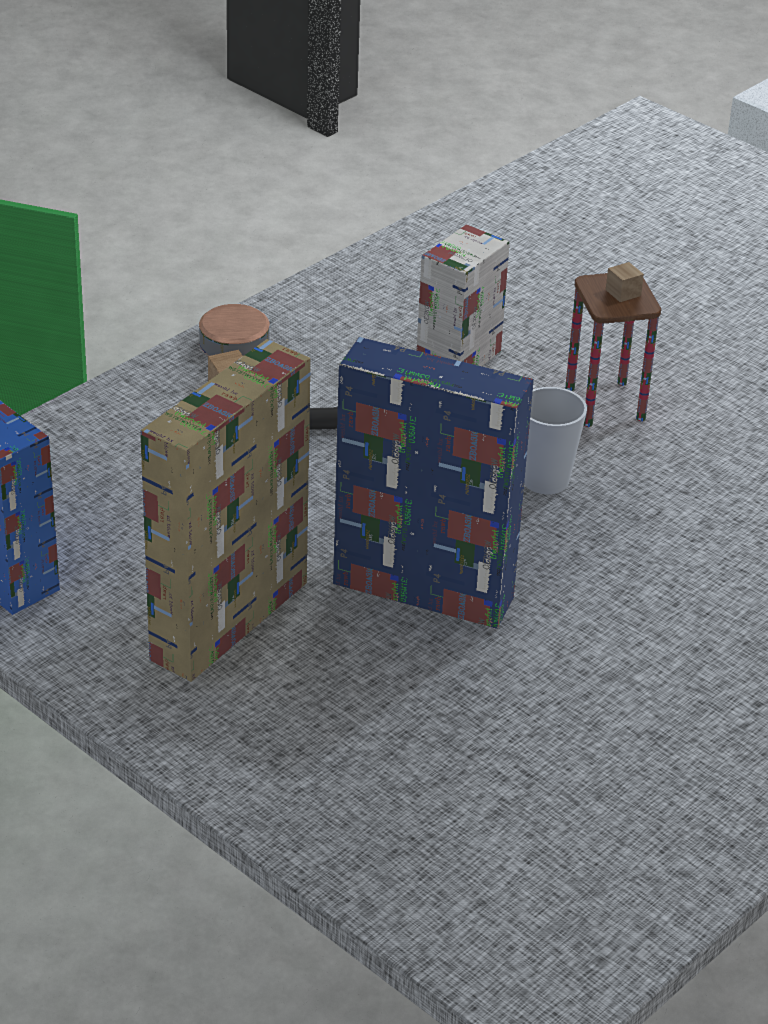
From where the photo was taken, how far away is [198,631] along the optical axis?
2247mm

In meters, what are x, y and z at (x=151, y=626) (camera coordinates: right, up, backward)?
(-0.233, -0.115, -2.266)

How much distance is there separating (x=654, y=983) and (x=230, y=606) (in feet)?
1.921

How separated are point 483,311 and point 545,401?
198mm

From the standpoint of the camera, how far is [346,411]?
88.97 inches

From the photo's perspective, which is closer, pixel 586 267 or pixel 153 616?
pixel 153 616

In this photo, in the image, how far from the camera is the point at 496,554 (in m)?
2.297

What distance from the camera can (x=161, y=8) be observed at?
17.234ft

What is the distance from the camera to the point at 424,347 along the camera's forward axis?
2.706 m

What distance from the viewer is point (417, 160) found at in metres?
4.731

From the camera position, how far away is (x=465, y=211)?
302.4cm

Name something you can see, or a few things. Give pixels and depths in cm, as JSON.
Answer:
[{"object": "can", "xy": [232, 329], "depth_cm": 271.8}]

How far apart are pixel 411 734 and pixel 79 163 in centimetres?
270.2

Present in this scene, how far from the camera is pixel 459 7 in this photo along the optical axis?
17.425 ft

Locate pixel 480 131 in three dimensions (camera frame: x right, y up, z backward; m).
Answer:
(0.207, 0.815, -4.840)

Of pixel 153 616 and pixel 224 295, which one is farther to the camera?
pixel 224 295

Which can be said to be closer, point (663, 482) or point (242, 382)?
point (242, 382)

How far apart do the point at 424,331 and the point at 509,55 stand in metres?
2.578
